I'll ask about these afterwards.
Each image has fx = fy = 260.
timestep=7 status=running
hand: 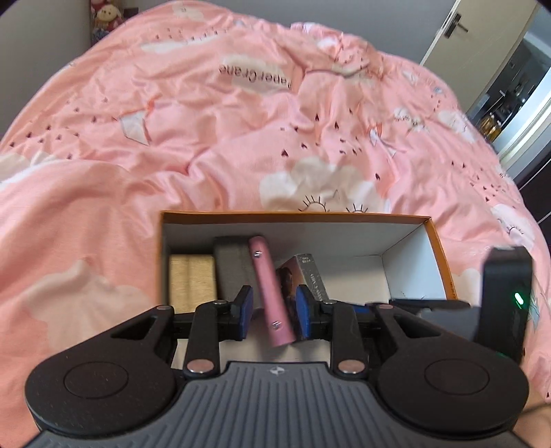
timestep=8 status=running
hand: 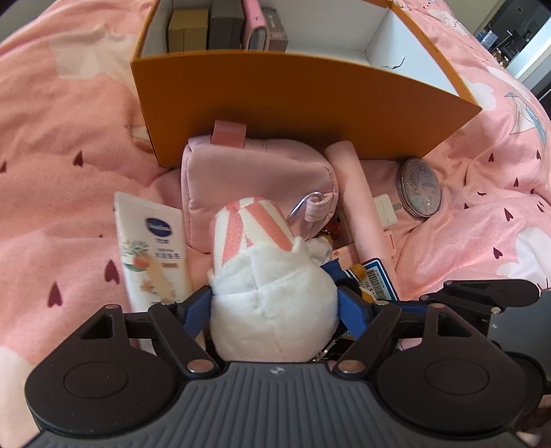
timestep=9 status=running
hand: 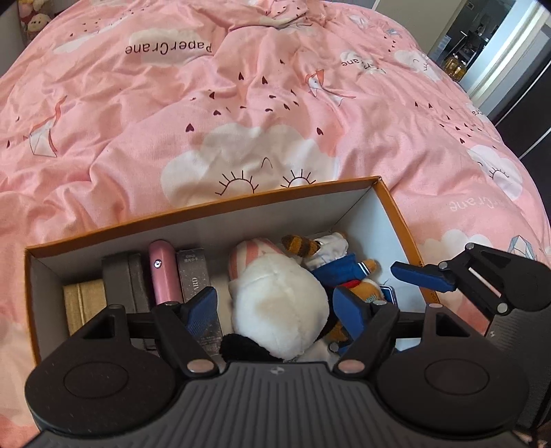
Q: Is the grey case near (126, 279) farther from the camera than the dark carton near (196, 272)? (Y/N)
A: N
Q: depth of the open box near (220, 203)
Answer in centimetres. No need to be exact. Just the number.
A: 16
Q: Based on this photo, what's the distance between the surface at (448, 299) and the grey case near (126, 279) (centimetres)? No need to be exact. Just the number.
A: 35
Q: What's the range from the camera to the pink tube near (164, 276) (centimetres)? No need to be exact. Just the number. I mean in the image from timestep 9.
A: 17
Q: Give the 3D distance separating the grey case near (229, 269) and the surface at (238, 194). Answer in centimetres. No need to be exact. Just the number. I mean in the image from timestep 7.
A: 12
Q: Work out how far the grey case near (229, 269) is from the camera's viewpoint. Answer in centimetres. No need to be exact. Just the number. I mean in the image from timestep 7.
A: 22
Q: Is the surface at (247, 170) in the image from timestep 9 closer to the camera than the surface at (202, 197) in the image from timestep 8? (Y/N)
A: N
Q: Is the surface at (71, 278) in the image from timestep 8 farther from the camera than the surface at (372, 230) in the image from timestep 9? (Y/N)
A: N
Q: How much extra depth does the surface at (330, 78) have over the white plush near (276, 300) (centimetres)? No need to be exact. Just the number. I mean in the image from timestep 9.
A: 24
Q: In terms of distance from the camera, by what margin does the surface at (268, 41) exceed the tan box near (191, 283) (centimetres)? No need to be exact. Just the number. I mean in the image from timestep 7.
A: 31
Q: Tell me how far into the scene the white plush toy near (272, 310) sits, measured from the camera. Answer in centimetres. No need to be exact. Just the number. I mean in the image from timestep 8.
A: 12
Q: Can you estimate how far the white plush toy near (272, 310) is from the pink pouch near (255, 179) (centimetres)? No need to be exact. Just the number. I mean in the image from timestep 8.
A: 9
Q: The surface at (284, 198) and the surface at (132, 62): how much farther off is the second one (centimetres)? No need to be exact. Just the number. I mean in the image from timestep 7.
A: 10
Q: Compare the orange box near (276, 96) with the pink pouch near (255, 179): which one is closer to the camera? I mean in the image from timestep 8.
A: orange box
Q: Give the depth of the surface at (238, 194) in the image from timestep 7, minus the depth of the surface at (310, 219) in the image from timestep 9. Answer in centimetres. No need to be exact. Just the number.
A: 8
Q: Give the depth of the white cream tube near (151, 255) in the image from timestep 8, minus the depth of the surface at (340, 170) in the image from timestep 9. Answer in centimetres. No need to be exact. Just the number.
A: -19
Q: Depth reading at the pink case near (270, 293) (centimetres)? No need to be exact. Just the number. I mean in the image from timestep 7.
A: 22
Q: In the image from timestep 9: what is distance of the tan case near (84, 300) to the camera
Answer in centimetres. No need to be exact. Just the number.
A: 16
